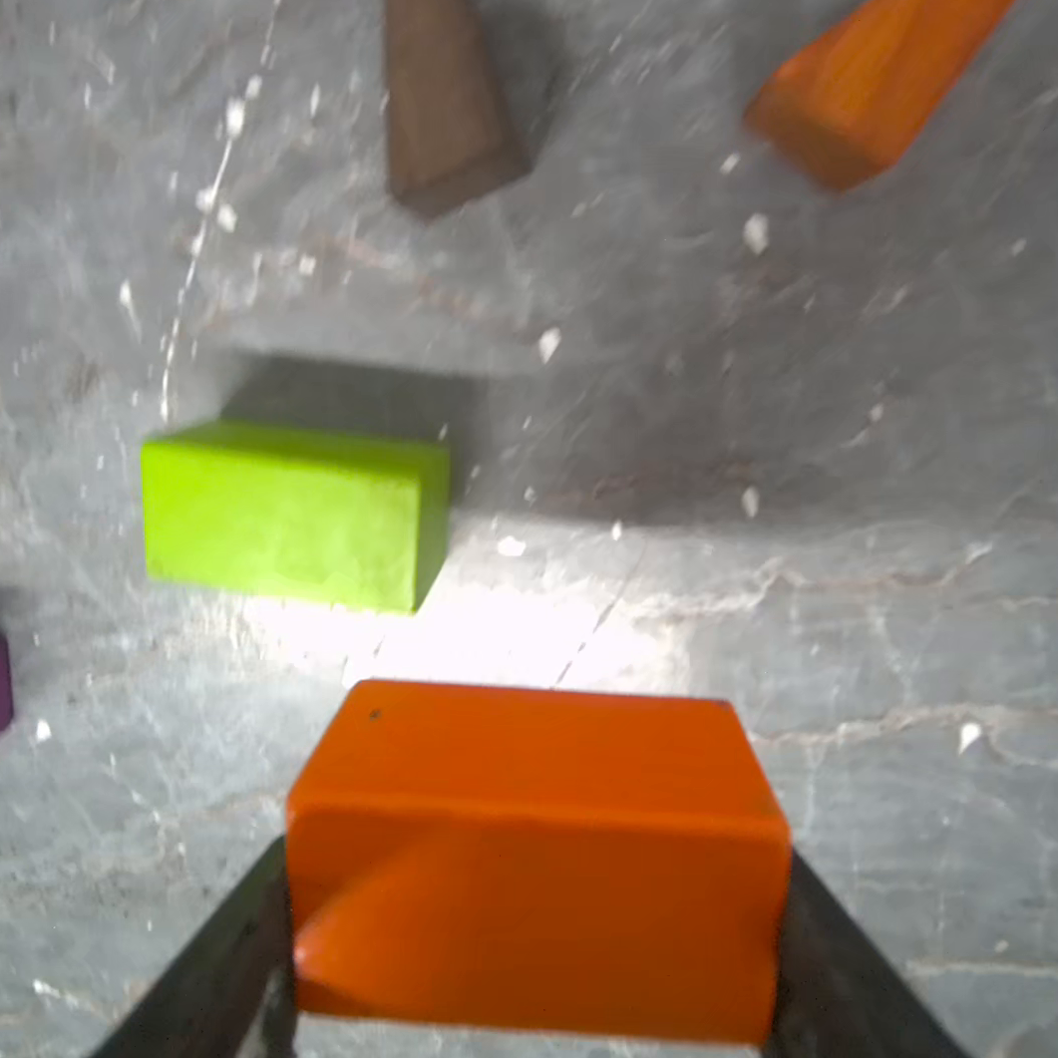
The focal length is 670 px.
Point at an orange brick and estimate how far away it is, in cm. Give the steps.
Pixel: (540, 847)
Edges: (287, 844), (787, 876)
Size in the image = sqrt((787 - 287)^2 + (876 - 844)^2) = 501 px
Real size: about 6.1 cm
Depth = focal length * real size / size in the image = 670 * 6.1 / 501 = 8.2 cm
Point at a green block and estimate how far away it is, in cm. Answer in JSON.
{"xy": [294, 515], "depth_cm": 13.9}
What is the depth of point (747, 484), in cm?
15.9
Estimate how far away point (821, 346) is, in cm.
15.0
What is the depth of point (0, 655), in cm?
18.7
